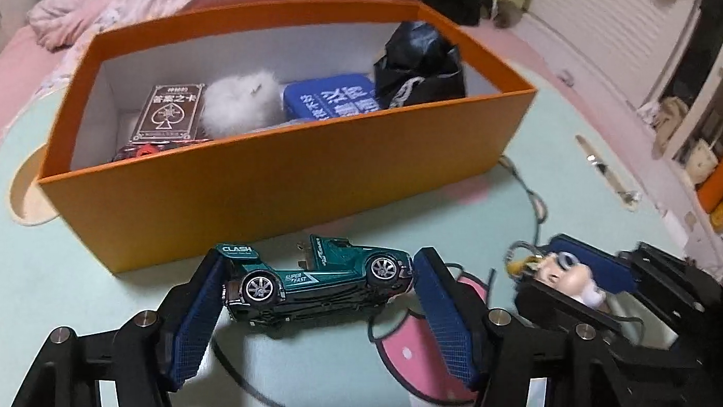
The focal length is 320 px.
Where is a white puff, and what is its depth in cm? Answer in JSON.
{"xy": [239, 104], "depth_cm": 18.3}
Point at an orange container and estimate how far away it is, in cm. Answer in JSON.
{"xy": [164, 207], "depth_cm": 10.8}
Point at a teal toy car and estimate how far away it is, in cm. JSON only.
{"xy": [340, 275], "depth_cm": 10.7}
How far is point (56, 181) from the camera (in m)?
0.08
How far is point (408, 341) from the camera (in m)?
0.12
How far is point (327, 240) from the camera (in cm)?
12.6
